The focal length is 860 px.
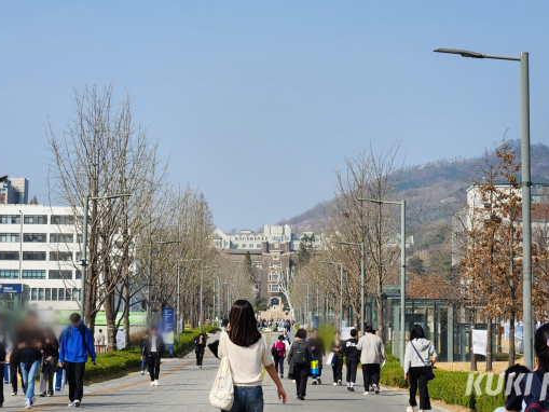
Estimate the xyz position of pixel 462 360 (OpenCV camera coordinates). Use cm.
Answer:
(857, 707, 3948)

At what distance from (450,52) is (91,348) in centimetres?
854

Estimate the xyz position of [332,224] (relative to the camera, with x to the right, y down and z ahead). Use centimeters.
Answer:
(395, 128, 5864)

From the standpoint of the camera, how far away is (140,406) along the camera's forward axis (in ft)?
55.8

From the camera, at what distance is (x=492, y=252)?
31.1 metres

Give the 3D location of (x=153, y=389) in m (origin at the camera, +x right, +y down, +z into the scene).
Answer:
(-3.16, 4.82, 22.60)

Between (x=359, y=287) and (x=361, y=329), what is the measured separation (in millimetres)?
2677

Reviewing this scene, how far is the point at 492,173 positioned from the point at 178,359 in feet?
74.9

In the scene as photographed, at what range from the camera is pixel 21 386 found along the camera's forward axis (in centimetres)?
2305

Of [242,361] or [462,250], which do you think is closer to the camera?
[242,361]

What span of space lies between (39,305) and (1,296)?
2.11 metres

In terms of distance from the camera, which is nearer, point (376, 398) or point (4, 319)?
point (4, 319)

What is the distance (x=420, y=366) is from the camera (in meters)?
15.5

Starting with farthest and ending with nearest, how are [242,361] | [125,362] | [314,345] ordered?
[125,362]
[314,345]
[242,361]

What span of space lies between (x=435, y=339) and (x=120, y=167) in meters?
15.9

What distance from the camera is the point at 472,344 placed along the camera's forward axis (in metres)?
36.0

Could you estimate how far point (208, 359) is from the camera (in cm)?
4955

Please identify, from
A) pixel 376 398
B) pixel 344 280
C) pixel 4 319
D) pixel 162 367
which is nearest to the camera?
pixel 4 319

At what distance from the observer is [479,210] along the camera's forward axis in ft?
104

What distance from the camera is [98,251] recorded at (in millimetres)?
34907

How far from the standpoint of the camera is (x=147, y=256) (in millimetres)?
47813

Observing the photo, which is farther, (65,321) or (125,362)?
(125,362)

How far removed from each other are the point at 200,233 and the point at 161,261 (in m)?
20.5
